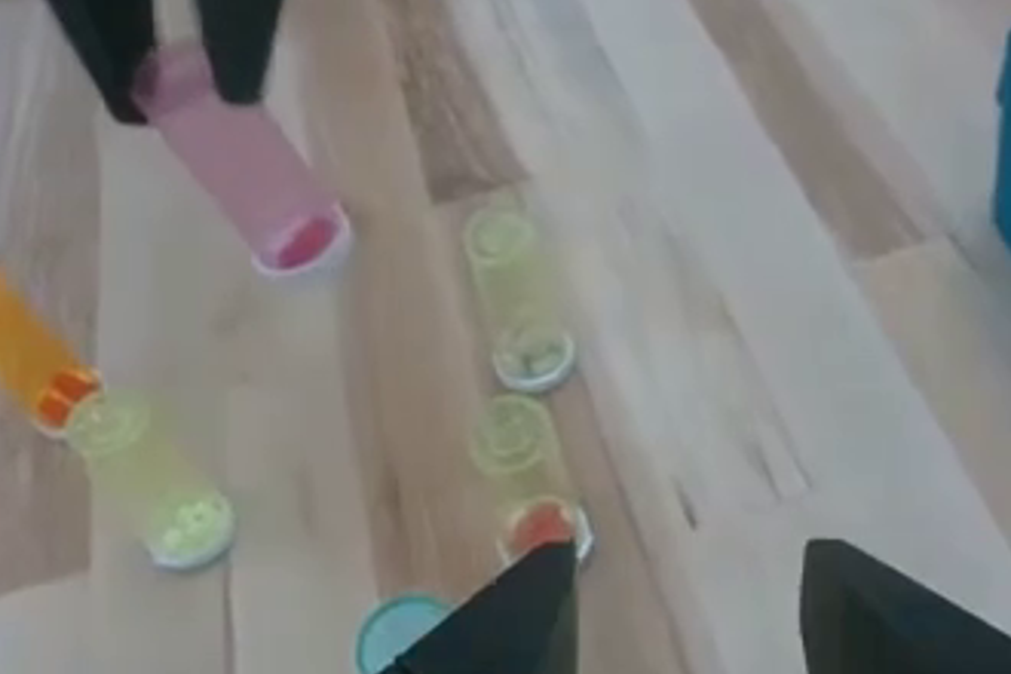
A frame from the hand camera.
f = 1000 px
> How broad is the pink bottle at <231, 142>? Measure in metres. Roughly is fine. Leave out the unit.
0.02
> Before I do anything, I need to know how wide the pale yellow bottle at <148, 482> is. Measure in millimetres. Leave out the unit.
26
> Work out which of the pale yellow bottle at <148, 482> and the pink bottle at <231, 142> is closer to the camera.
pink bottle
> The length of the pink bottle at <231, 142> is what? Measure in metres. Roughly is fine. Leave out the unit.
0.07
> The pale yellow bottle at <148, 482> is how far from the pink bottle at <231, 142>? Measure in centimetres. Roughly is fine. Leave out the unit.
10
